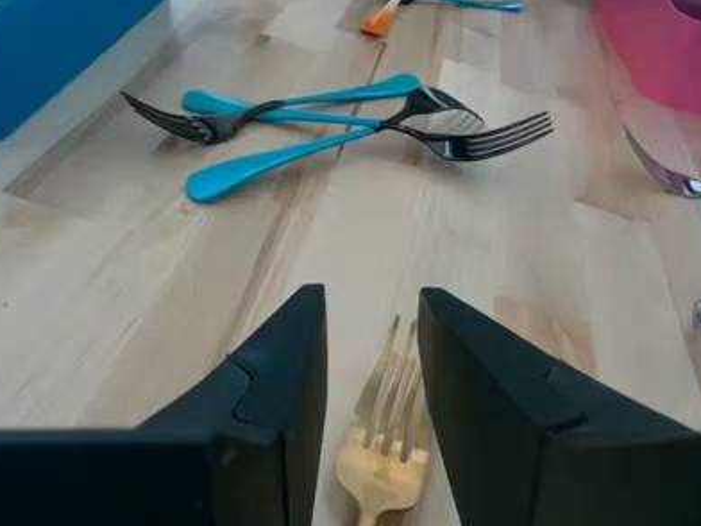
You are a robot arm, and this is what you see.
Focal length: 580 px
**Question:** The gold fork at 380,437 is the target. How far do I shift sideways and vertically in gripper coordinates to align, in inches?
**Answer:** 0.4 in to the right, then 3.3 in down

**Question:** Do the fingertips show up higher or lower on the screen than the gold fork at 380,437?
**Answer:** higher

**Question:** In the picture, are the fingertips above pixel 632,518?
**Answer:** yes

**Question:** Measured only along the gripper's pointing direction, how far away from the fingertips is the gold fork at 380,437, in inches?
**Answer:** 2.4 in

